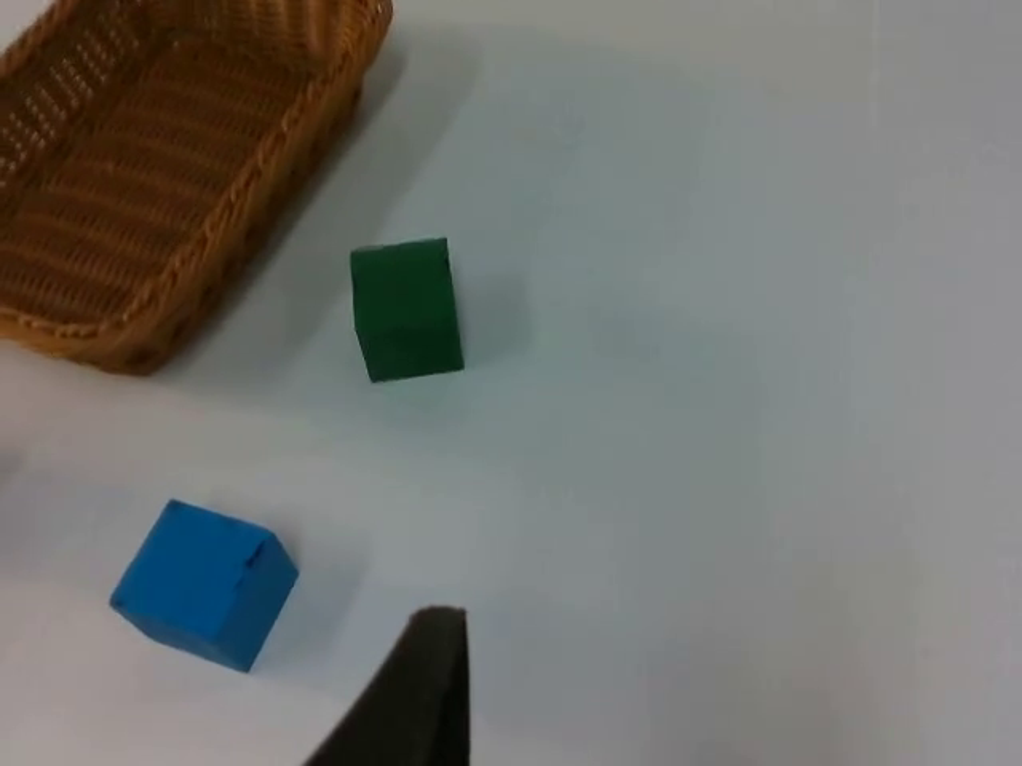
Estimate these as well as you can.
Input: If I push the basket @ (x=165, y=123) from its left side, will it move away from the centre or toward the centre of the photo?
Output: Toward the centre.
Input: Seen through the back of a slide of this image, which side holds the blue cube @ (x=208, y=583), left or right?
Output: Right.
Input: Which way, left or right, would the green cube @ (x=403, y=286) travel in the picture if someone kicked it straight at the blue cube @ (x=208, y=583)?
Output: Left.
